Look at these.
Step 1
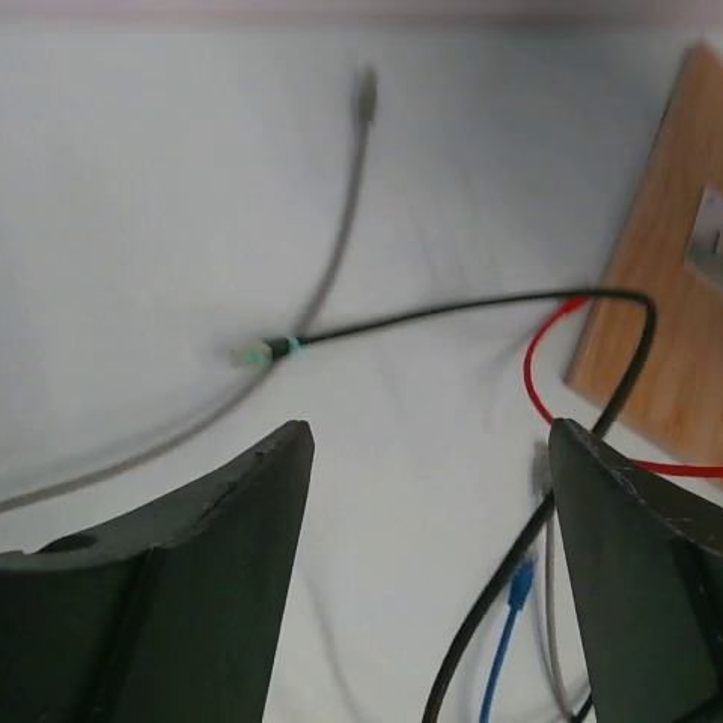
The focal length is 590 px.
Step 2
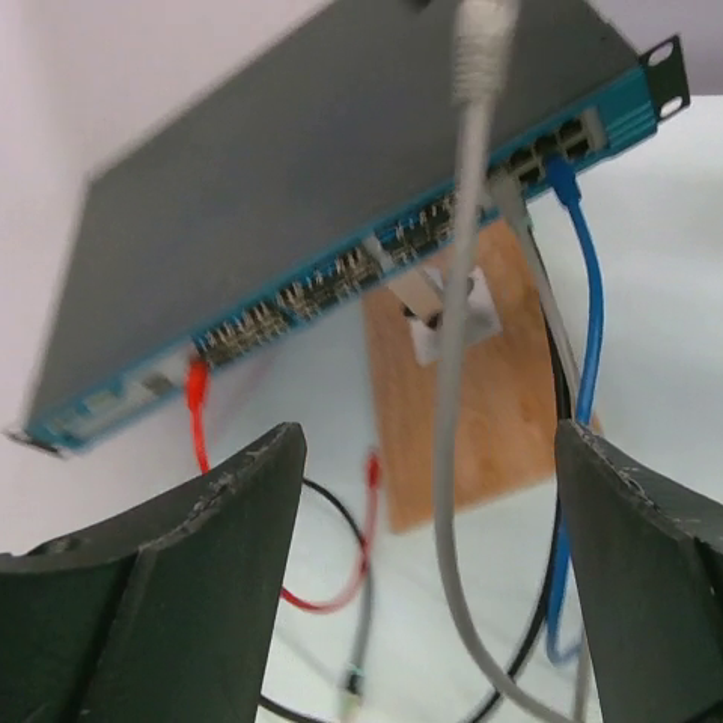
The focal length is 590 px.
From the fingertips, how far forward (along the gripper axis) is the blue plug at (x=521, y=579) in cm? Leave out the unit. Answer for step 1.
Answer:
6.5
